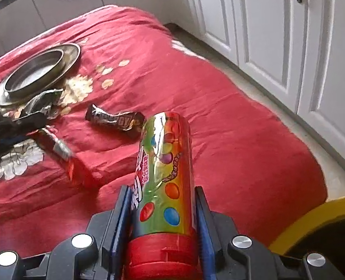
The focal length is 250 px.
The range from the camera to the candy tube at 164,187 is 10.2 cm.
Measured from the camera, the dark chocolate bar wrapper at 114,119 is 27.4 cm away.
From where the picture was taken, the point at 1,25 is about 120.7 cm away.
The photo places the point at 103,192 at a depth of 22.1 cm.
Of the point at 209,108 and the point at 196,0, the camera is farther from the point at 196,0.
The distance between the camera and the point at 280,240 comes out to 20.3 cm.
Relative to the camera, the point at 238,166 sits at a depth of 21.2 cm.
From where the picture was taken, the point at 262,140 is about 22.9 cm away.
